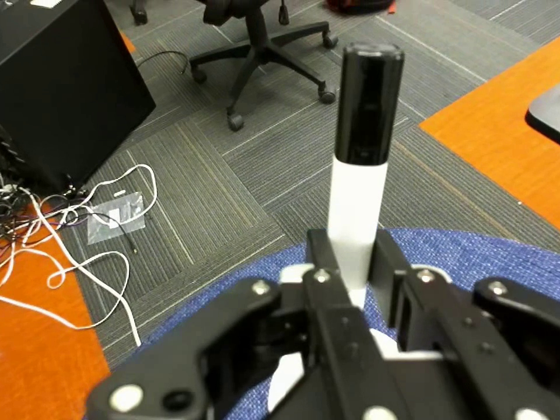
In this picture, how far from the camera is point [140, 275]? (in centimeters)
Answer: 116.2 centimeters
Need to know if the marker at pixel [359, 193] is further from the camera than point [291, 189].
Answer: Nope
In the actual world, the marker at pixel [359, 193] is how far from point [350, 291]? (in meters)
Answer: 0.043 meters
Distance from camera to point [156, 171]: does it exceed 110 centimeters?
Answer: Yep
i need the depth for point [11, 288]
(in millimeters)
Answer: 1184 millimeters
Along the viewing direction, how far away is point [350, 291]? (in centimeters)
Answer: 16.7 centimeters
